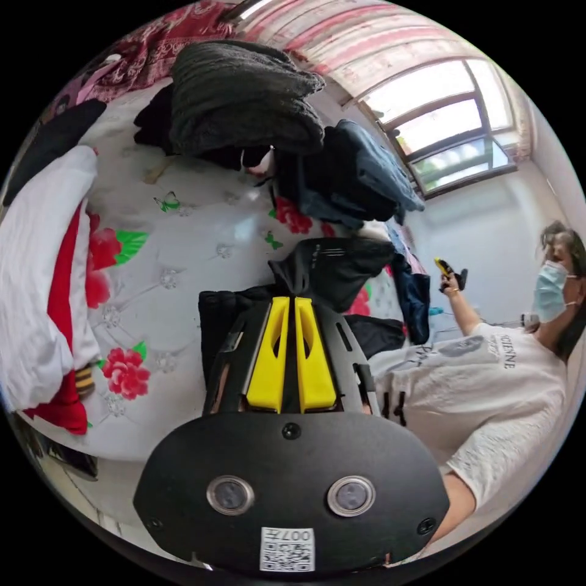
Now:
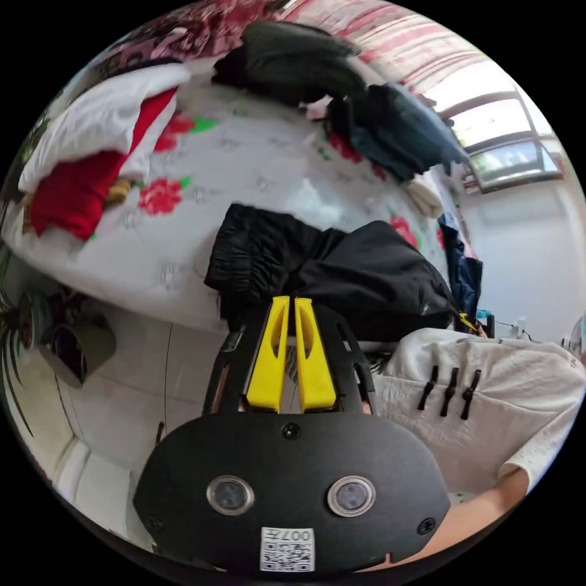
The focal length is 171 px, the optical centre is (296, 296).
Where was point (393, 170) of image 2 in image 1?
[342, 223]
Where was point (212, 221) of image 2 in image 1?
[189, 387]
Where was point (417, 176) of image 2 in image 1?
[366, 223]
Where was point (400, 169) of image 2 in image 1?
[350, 221]
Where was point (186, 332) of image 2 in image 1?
hidden
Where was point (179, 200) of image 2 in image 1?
[147, 373]
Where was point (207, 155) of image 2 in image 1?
[149, 300]
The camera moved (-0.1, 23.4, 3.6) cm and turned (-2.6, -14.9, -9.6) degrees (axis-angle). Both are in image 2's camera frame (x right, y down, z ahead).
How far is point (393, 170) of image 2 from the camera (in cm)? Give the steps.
Same point in image 1: (342, 223)
Lens distortion: too large to triangulate
Depth by eye ≈ 51.3 cm
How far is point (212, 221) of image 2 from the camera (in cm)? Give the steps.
Same point in image 1: (189, 387)
Lens distortion: too large to triangulate
Depth by eye ≈ 24.1 cm
